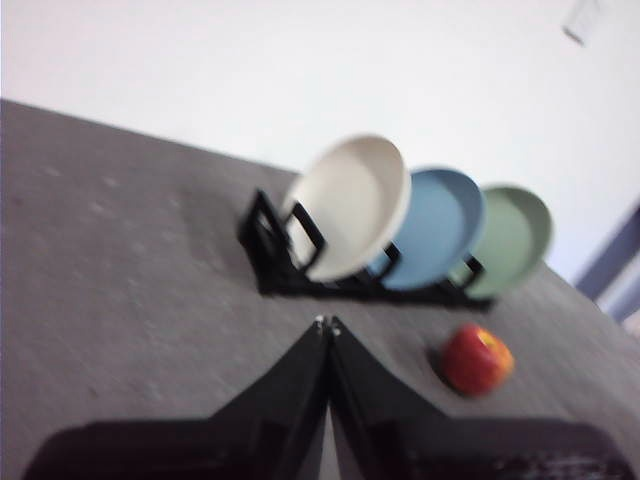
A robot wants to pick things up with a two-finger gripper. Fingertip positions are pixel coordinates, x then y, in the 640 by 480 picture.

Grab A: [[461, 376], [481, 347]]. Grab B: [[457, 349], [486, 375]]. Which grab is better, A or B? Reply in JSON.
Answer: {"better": "A", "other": "too_narrow"}

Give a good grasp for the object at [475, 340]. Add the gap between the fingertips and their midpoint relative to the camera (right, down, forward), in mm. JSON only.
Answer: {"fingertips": [[439, 341], [508, 382]], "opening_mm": 86, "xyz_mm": [165, 137, 516]}

